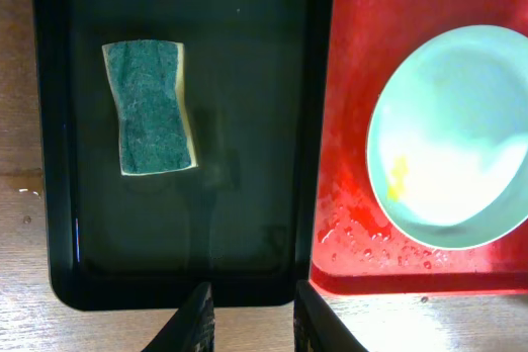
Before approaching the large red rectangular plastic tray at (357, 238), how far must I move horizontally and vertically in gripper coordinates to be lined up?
right: 9.2 cm, down: 10.4 cm
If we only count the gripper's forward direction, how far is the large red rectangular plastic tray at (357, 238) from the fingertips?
~17.4 cm
